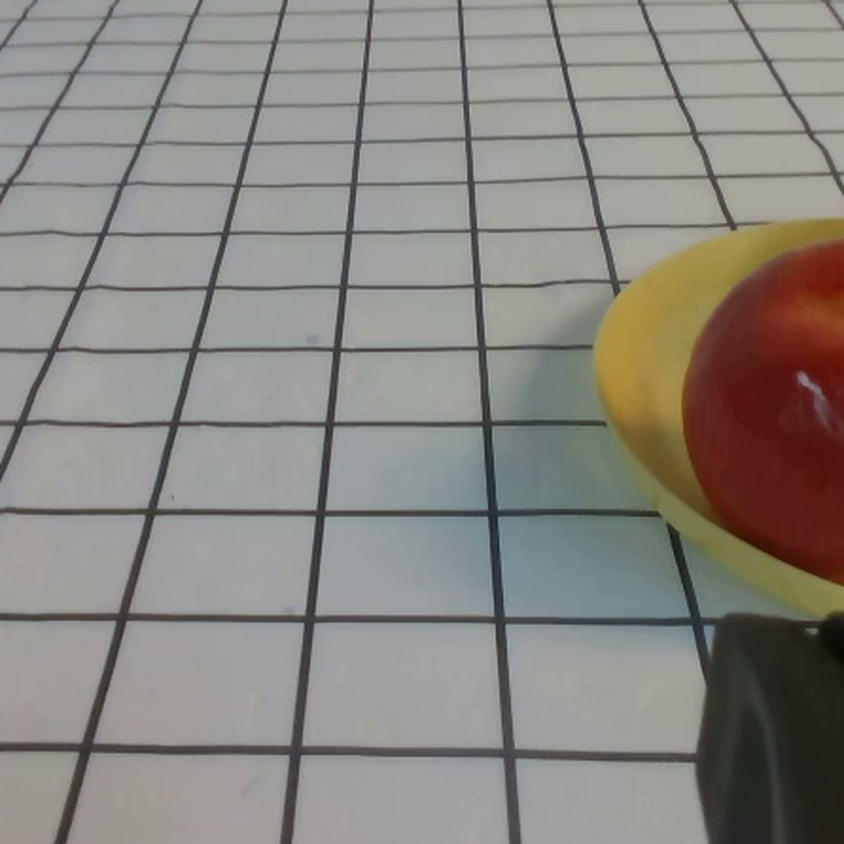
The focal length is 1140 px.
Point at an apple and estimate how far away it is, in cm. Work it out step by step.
Pixel: (827, 390)
Endpoints: (827, 243), (827, 576)
Size in the image = 576 - 243 = 333 px
Actual size ≈ 7.8 cm
Distance = focal length * actual size / size in the image = 1140 * 7.8 / 333 = 26.7 cm
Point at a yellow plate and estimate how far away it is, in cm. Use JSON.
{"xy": [655, 320], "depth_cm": 36.6}
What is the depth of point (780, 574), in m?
0.267
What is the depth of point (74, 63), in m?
0.589
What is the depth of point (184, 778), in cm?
25.8
